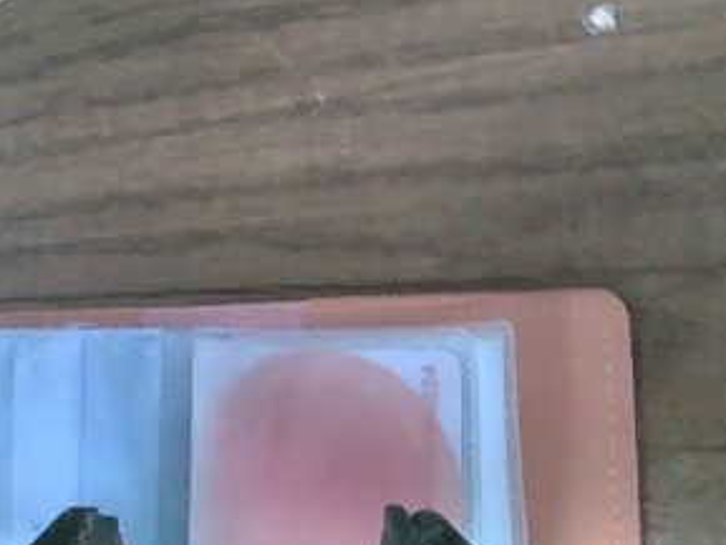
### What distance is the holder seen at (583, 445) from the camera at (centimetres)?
Approximately 17.8 centimetres

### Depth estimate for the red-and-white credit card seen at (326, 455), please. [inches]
Approximately 7.4 inches

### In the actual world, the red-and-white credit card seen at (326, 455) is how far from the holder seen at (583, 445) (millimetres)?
Approximately 46 millimetres

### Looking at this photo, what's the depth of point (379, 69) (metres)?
Approximately 0.204 metres

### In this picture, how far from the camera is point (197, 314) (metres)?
Approximately 0.207 metres

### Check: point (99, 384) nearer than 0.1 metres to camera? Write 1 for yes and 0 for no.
0

